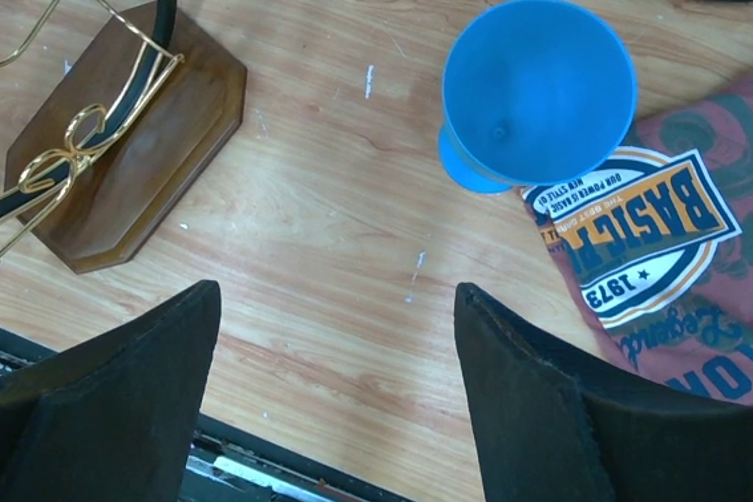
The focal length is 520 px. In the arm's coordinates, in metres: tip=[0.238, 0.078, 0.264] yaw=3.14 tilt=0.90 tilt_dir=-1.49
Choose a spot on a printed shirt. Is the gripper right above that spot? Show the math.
Printed shirt: at (667, 243)
Going straight down, the gripper lands at: (383, 262)
Error right in the picture ≈ 0.196 m
Error up in the picture ≈ 0.014 m
Picture right, in the arm's axes = (cos(yaw), sin(yaw)) = (cos(3.14), sin(3.14)) = (-1.000, 0.002)
Picture up, in the arm's axes = (-sin(yaw), cos(yaw)) = (-0.002, -1.000)
Move = error right × picture right + error up × picture up = 0.196 × (-1.000, 0.002) + 0.014 × (-0.002, -1.000) = (-0.196, -0.014) m
New position = tip + move = (0.238, 0.078) + (-0.196, -0.014) = (0.042, 0.064) m
Length of the move = √((-0.196)² + (-0.014)²) = 0.196 m
Lined up (within 0.02 m)? 0.196 ≥ 0.02, so no
